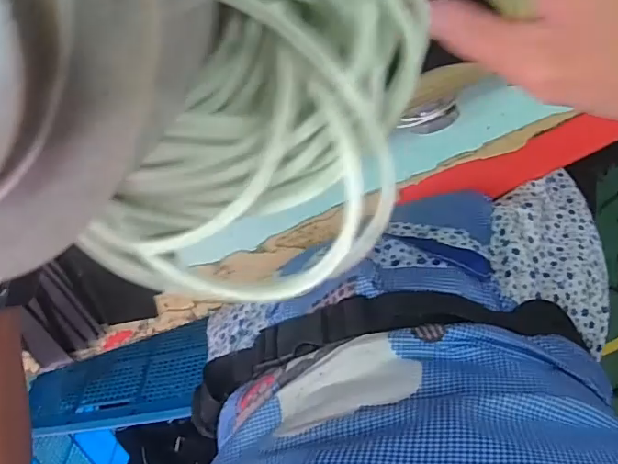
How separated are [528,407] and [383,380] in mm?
80

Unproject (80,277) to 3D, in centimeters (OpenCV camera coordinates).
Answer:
(-20.0, 4.2, 46.8)

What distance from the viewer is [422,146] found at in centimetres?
42.9

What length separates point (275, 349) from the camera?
1.147 ft

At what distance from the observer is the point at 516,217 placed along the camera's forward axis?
39.0cm

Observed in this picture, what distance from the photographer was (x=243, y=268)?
0.477 metres

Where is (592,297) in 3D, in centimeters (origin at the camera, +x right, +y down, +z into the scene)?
(20.7, 5.1, 37.3)

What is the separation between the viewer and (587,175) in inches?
51.02

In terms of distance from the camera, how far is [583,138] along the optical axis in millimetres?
446

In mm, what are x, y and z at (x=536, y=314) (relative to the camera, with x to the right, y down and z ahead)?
(149, 56, 346)

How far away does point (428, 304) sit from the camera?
326 millimetres

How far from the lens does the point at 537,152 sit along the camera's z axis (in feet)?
1.446

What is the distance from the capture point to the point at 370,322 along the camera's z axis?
32.7cm
